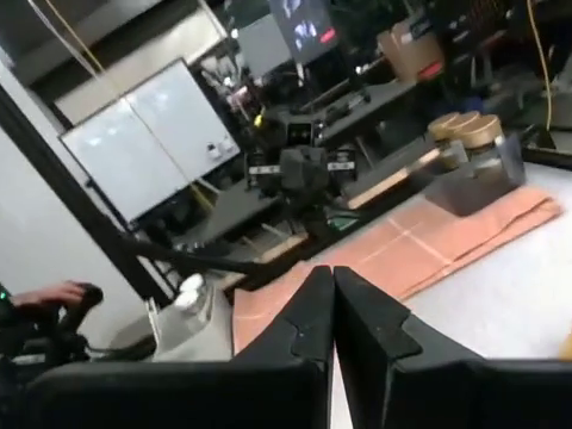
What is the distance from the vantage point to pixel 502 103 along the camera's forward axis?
3.295 meters

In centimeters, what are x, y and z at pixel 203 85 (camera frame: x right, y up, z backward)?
(-72.9, 114.7, -346.1)

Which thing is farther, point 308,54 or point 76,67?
point 76,67

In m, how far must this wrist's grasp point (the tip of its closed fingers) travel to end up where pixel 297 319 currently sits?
0.039

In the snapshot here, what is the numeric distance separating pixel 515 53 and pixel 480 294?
11.529 feet

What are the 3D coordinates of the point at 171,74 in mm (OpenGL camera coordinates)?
(-984, 1204, -3360)

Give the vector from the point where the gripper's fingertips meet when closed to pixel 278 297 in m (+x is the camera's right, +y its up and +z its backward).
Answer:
(-0.028, -0.132, -0.601)

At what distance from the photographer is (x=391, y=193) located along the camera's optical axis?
2.707 ft

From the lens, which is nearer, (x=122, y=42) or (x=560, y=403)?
(x=560, y=403)

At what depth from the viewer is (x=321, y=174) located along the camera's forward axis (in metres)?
0.610

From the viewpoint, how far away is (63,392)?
37 millimetres

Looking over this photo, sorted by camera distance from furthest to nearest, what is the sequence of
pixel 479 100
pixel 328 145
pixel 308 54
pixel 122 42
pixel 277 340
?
pixel 122 42
pixel 479 100
pixel 308 54
pixel 328 145
pixel 277 340

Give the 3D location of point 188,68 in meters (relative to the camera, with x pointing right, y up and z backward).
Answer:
(-0.837, 1.265, -3.384)

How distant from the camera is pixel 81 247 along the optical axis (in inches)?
116.81

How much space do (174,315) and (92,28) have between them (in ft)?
11.865

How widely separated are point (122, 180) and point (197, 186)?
668mm

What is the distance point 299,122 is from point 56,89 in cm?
374.6

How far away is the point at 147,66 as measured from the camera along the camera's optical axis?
141.56 inches

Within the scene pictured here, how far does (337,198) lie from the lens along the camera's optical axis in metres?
0.980

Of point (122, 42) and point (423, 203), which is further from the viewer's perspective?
point (122, 42)

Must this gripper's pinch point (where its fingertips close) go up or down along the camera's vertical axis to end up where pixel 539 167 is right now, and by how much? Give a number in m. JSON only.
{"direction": "up", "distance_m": 0.096}

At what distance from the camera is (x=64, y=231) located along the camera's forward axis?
291.0 centimetres

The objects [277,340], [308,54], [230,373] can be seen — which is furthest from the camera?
[308,54]

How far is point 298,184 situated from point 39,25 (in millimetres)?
3908

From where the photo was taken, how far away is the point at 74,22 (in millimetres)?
3452

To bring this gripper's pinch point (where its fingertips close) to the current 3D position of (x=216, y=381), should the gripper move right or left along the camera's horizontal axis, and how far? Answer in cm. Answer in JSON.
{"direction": "left", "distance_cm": 2.1}

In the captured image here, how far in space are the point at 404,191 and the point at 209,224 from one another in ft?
2.525
